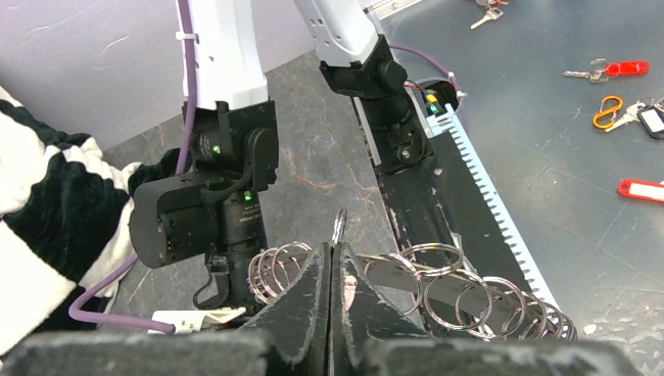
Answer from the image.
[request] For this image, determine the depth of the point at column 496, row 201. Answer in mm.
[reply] Somewhere near 513 mm.
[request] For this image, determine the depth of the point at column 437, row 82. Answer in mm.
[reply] Somewhere near 659 mm.
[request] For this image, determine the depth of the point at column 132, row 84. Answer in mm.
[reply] Somewhere near 876 mm.
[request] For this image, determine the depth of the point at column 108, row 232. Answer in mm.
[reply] Somewhere near 648 mm.
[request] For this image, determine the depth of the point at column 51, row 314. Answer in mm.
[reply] Somewhere near 589 mm.
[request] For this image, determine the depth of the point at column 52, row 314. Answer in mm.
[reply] Somewhere near 591 mm.
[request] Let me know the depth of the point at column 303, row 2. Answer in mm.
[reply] Roughly 470 mm from the viewpoint.
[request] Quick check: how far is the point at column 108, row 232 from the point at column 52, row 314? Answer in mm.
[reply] Around 129 mm.
